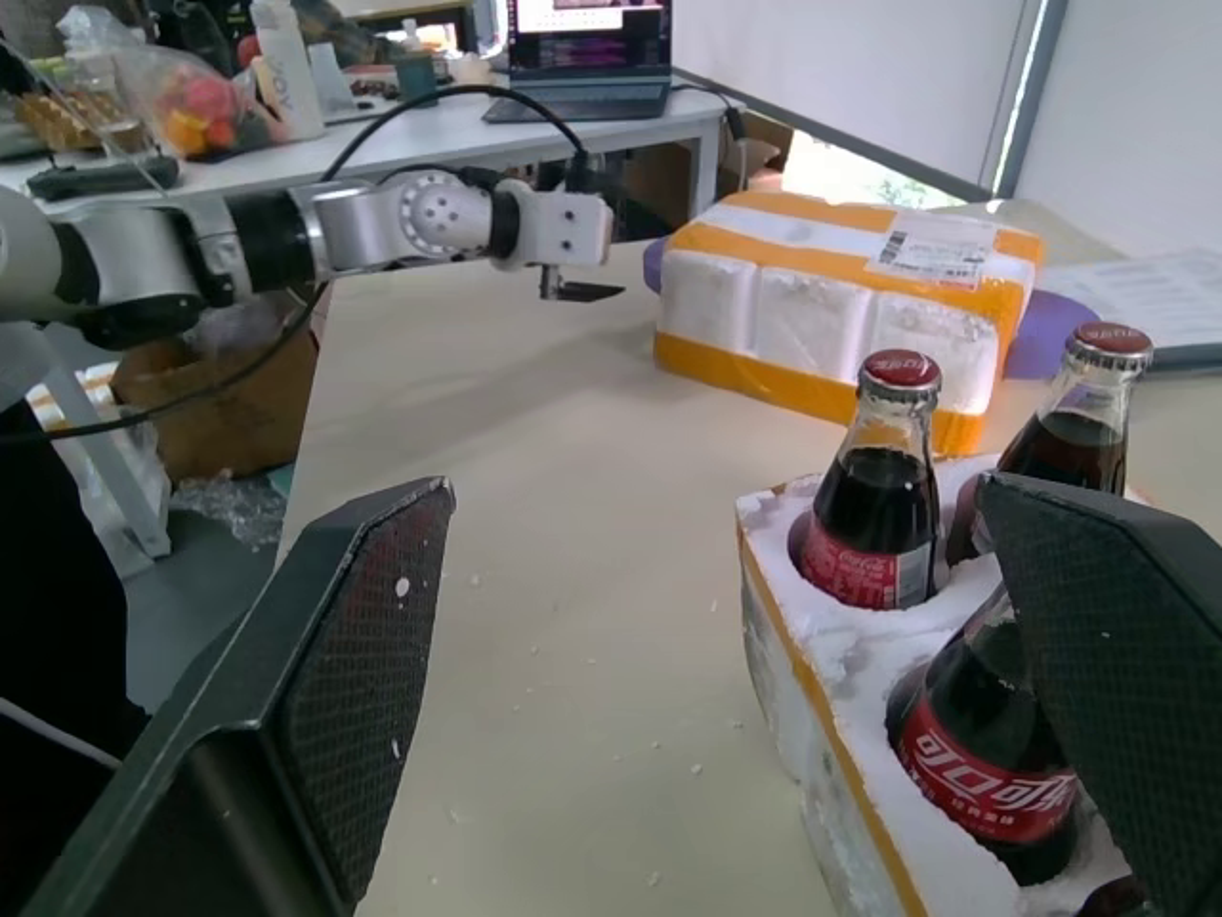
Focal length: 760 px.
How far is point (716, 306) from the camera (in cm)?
52.0
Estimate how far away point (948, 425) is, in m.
0.474
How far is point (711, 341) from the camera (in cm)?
53.9
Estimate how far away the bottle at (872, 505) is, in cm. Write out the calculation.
Physical size ≈ 8.5 cm
Endpoints: (862, 606), (888, 349)
Size in the image = √((888 - 862)² + (606 - 349)²) = 258 px
Depth = focal length × physical size / size in the image = 760 × 8.5 / 258 = 25.0 cm
